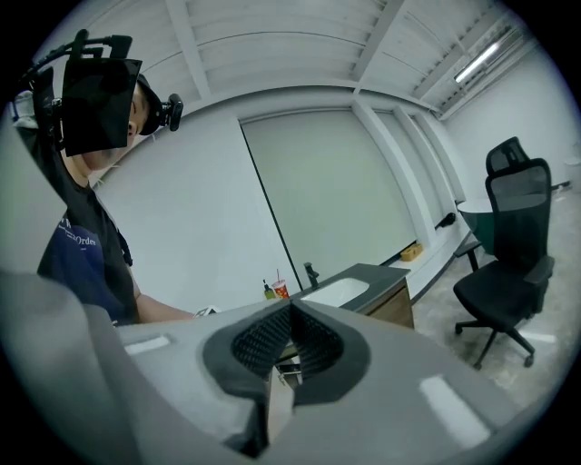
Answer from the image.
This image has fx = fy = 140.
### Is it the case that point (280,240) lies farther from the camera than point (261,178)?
no

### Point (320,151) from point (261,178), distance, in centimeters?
~68 cm

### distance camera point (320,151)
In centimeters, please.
~129 cm

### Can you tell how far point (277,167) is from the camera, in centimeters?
~120 cm

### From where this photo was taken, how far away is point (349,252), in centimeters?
~118 cm

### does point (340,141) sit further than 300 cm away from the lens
no

